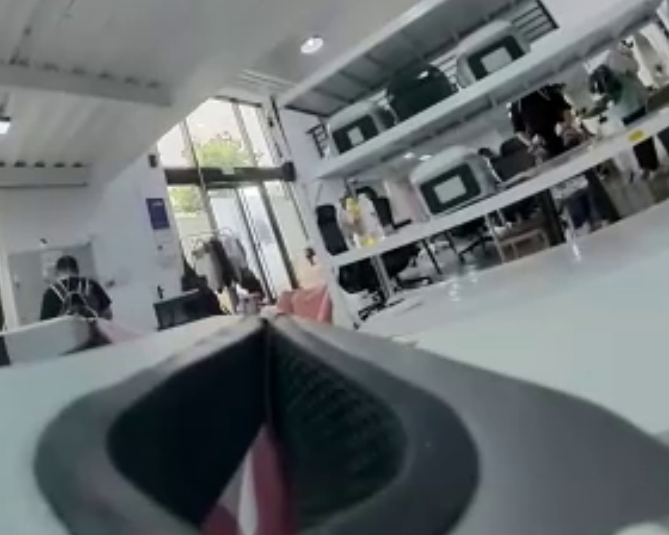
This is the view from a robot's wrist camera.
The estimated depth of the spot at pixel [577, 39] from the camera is 1.07 m.
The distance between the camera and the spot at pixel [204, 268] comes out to 5.19 m.
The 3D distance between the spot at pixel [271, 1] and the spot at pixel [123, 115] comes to 2.04 m.
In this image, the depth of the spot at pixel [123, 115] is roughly 3.05 m.
